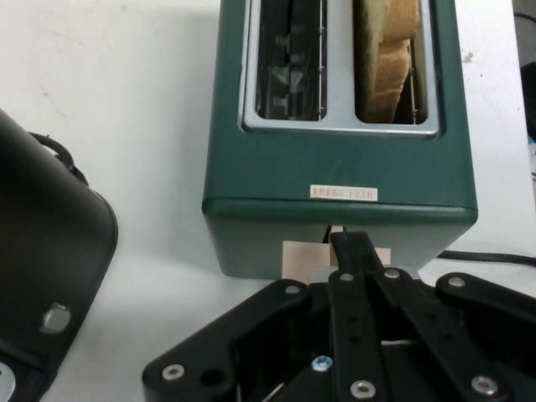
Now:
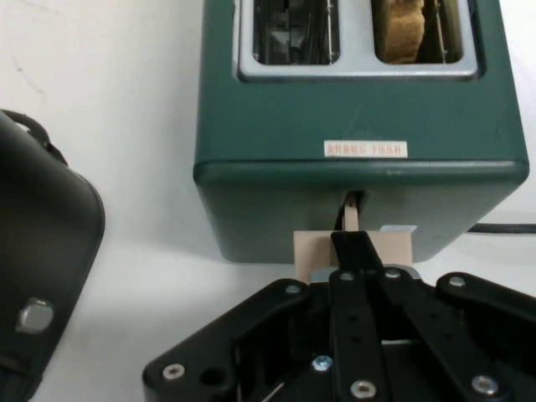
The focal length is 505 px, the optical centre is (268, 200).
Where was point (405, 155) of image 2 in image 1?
[376, 199]
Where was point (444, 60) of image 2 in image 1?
[414, 118]
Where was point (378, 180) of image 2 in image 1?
[353, 218]
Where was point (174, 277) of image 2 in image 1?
[178, 288]
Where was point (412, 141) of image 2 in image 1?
[382, 188]
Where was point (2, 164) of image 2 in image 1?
[39, 188]
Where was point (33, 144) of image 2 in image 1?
[62, 169]
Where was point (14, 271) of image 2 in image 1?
[42, 279]
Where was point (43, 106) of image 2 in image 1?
[66, 129]
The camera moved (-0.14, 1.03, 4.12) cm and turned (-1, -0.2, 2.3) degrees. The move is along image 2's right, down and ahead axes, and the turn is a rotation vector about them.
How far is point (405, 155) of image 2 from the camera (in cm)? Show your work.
Match in image 1: (376, 199)
Lens distortion: small
With the camera's turn undone = (376, 199) rotated by (1, 0.2, -2.3) degrees = (378, 186)
Shift in y = 186 - 155 = 31 px
Pixels from centre = 186 - 200 = -14 px
Depth = (focal length * move down - pixels from centre * move ahead) / shift = (505 * 1.03 - (-14) * 4.12) / 31 = (520.15 - (-57.68)) / 31 = 577.83 / 31 = 18.6 cm
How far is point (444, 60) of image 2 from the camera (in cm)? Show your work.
Match in image 1: (414, 118)
Lens distortion: small
With the camera's turn undone = (414, 118) rotated by (1, 0.2, -2.3) degrees = (413, 103)
Shift in y = 103 - 60 = 43 px
Pixels from centre = 103 - 200 = -97 px
Depth = (focal length * move down - pixels from centre * move ahead) / shift = (505 * 1.03 - (-97) * 4.12) / 43 = (520.15 - (-399.64)) / 43 = 919.79 / 43 = 21.4 cm
